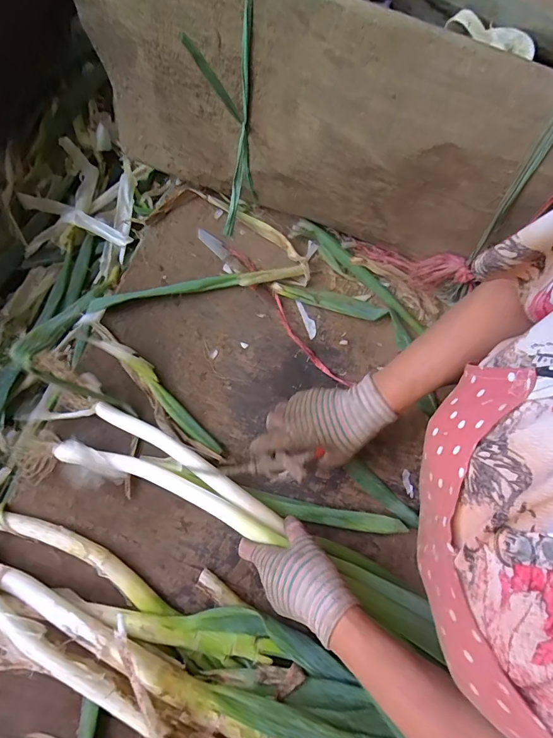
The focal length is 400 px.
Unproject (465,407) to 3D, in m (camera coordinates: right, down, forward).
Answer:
(0.151, 0.031, 0.318)

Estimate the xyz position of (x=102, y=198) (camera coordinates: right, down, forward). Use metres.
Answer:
(-0.366, -0.358, 0.836)

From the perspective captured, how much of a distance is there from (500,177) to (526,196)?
0.033m

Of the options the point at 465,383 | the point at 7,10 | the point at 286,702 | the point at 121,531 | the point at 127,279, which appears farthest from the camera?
the point at 7,10

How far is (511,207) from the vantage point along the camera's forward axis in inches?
16.35

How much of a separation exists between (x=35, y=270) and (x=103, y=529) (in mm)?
554

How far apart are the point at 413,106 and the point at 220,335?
37.4 cm

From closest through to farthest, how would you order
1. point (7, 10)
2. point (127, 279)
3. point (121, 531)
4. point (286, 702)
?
point (286, 702), point (121, 531), point (127, 279), point (7, 10)

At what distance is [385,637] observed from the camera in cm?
37.6

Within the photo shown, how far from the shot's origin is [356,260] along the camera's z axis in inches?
23.80

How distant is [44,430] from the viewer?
22.05 inches

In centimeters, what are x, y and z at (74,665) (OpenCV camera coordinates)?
(-22.2, 32.6, 43.7)

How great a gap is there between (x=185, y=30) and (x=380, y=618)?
671 millimetres

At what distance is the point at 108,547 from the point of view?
0.533 m

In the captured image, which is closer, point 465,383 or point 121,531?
point 465,383

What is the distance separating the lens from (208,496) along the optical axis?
1.669 feet

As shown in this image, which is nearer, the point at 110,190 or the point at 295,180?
the point at 295,180

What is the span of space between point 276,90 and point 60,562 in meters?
0.650

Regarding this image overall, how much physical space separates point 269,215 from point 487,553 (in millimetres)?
549

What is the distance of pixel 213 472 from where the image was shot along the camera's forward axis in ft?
1.706

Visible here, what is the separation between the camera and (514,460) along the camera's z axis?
0.838ft

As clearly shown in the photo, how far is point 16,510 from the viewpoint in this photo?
540 mm

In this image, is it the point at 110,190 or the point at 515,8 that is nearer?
the point at 515,8
